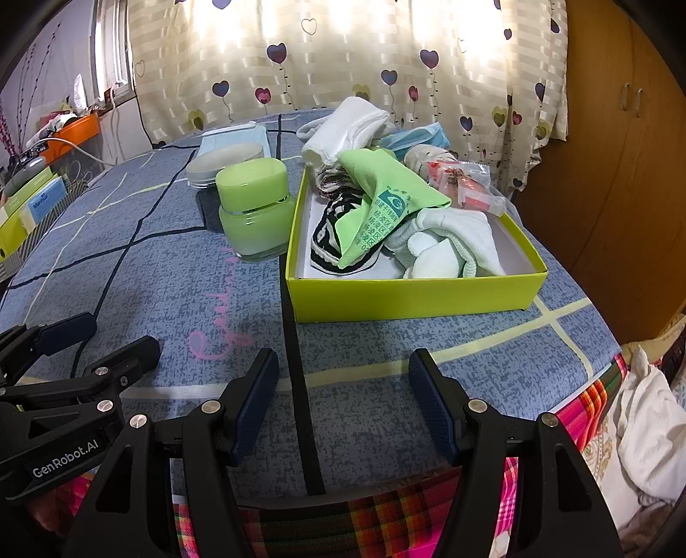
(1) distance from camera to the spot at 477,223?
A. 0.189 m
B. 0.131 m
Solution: B
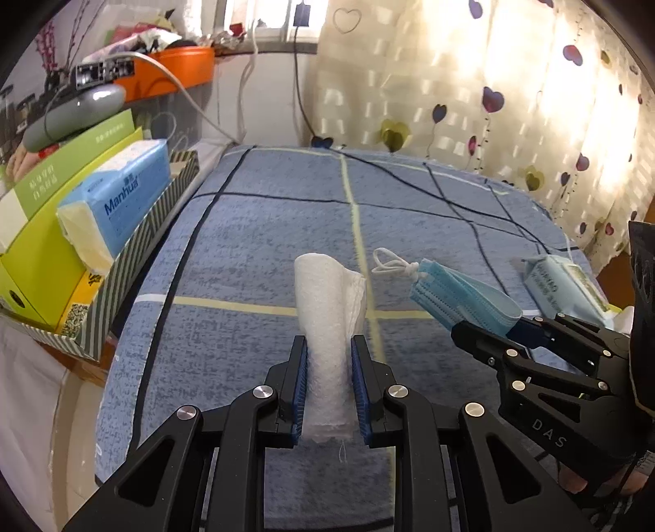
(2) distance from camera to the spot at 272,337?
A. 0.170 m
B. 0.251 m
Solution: A
